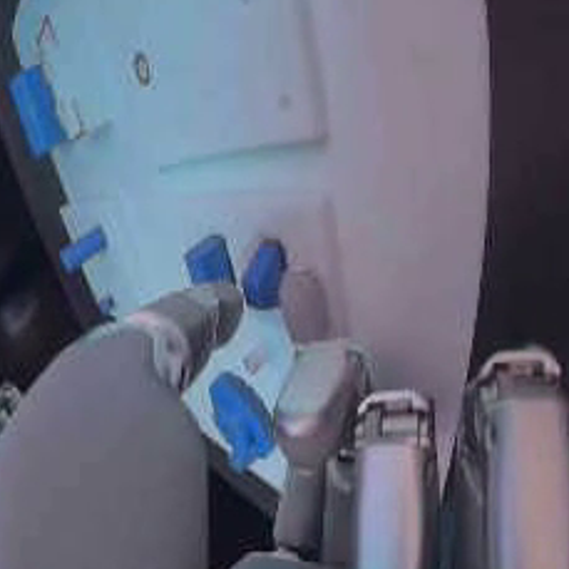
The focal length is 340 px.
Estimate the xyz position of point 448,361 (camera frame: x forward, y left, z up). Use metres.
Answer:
(0.114, -0.060, -0.021)

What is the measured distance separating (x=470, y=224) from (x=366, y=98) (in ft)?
0.14

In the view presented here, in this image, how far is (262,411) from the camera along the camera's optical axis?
0.703 feet

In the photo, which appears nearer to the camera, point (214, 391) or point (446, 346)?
point (446, 346)

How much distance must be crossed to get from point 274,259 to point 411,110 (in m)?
0.07

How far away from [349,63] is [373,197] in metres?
0.04

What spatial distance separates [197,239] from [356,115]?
0.10 m

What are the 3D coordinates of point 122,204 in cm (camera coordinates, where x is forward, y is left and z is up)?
(22.5, 11.4, 4.9)

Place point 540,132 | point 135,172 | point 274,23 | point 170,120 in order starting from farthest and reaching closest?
point 135,172, point 170,120, point 274,23, point 540,132

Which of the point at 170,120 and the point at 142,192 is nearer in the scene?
the point at 170,120

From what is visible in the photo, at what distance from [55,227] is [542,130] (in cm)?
52.0

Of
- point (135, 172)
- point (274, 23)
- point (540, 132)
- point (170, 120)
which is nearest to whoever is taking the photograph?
point (540, 132)

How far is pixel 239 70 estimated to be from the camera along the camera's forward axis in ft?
0.37

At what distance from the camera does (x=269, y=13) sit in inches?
3.87

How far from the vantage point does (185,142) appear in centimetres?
14.8

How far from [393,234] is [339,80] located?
0.04m

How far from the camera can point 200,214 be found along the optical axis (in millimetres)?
170

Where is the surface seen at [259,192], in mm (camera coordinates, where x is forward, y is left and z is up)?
(137, 10, 30)

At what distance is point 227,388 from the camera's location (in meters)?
0.22

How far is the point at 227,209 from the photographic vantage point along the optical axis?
154 millimetres

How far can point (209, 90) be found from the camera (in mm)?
126

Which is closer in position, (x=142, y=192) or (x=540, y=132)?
(x=540, y=132)

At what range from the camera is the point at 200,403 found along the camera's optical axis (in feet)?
1.00
